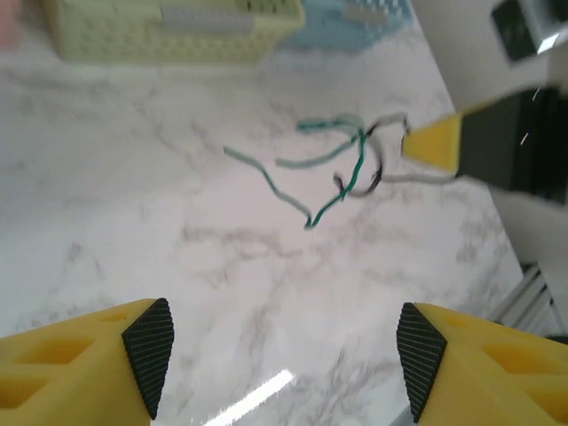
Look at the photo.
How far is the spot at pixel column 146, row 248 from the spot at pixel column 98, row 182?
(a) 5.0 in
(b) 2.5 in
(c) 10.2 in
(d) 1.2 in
(b)
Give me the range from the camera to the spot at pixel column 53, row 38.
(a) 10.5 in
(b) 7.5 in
(a)
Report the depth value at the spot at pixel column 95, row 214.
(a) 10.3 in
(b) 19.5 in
(a)
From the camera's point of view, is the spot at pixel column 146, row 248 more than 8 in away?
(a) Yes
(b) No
(a)
